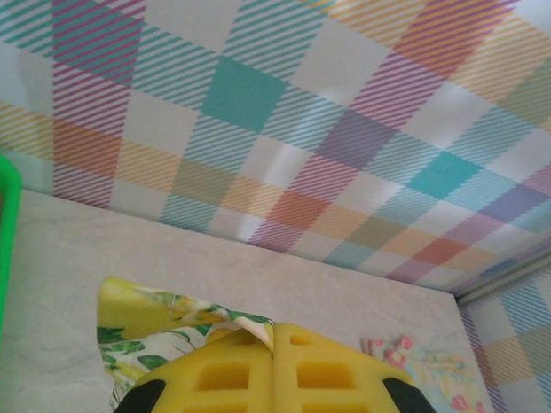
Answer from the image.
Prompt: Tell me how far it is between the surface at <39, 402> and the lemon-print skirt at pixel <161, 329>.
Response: I get 44.8 cm.

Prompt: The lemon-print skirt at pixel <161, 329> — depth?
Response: Its depth is about 9.7 cm.

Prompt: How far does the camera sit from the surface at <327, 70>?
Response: Maybe 42.0 cm.

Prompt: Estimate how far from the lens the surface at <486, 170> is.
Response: It's 56.4 cm away.

